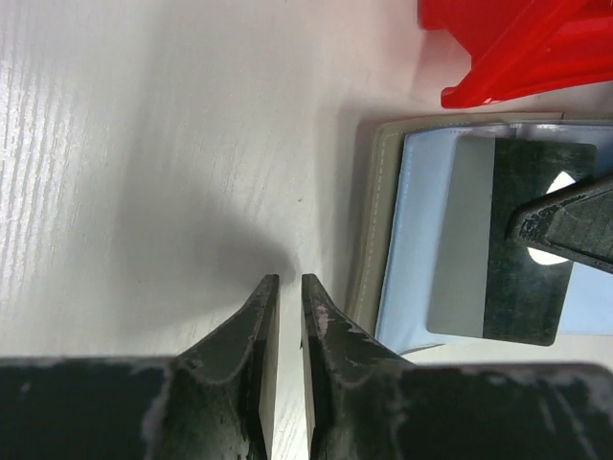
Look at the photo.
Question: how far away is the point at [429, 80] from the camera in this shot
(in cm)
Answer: 15.2

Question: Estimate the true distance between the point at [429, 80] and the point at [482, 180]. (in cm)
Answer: 4.3

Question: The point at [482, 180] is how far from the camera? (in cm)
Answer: 16.0

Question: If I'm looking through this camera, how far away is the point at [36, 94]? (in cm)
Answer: 10.4

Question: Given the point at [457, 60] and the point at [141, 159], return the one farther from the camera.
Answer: point at [457, 60]

